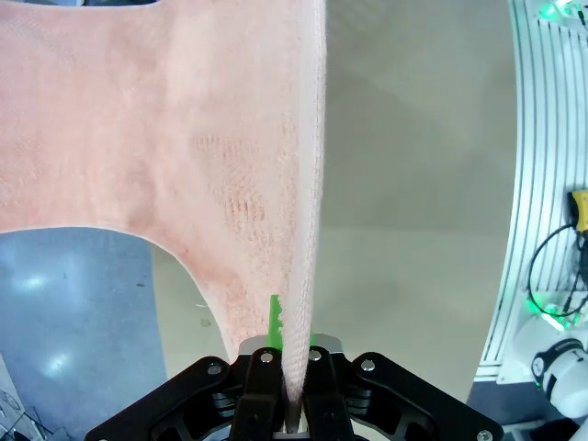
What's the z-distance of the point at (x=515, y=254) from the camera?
586 mm

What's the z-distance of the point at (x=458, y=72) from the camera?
416 mm

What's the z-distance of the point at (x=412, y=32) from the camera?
416 mm

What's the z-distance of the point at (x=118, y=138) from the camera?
484 mm

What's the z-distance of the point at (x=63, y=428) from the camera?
2143 mm

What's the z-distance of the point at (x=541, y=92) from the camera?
510 mm

